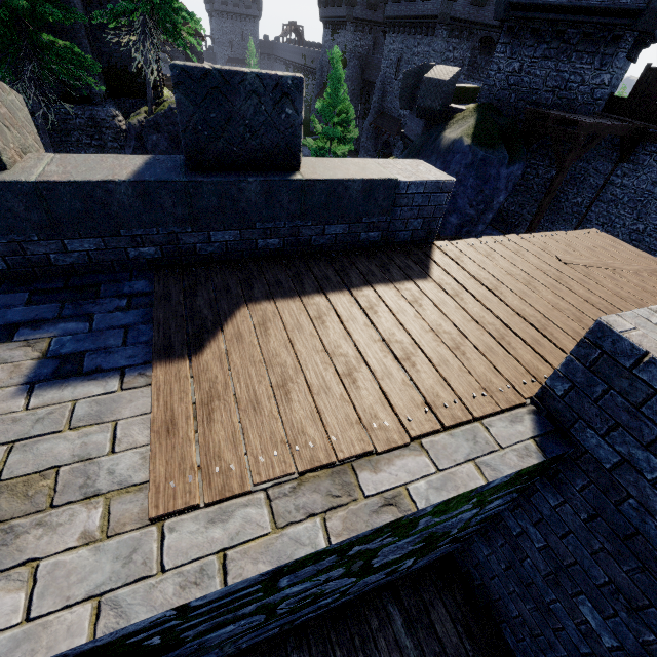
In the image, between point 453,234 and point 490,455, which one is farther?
point 453,234

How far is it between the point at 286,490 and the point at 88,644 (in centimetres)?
119

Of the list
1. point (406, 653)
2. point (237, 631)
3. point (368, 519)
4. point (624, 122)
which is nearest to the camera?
point (368, 519)

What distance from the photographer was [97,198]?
11.1 ft

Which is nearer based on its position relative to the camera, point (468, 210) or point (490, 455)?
point (490, 455)

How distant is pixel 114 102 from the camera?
67.9 ft

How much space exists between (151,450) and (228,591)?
1.04 meters

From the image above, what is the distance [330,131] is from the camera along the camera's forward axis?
20.8m

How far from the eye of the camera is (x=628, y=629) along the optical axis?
2.56 meters

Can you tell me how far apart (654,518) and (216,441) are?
3.14 metres

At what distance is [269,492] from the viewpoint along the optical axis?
224cm

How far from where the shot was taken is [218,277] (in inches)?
158

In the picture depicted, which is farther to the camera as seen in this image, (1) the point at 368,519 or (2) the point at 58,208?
(2) the point at 58,208

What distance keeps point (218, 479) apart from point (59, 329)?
2.31 metres

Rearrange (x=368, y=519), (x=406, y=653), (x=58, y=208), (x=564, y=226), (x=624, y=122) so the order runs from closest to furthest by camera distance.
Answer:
(x=368, y=519)
(x=58, y=208)
(x=406, y=653)
(x=624, y=122)
(x=564, y=226)

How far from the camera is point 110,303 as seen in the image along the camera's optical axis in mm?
3510

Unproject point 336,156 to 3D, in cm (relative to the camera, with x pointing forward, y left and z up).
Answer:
(2334, -55, 1222)

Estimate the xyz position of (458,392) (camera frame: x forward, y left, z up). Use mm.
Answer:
(3029, -1198, -592)

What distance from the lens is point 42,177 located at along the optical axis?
3.21m

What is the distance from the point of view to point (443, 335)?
363cm

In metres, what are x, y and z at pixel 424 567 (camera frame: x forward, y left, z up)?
(4.38, -1.28, -3.18)

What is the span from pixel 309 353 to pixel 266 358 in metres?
0.42

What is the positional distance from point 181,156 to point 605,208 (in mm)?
18561
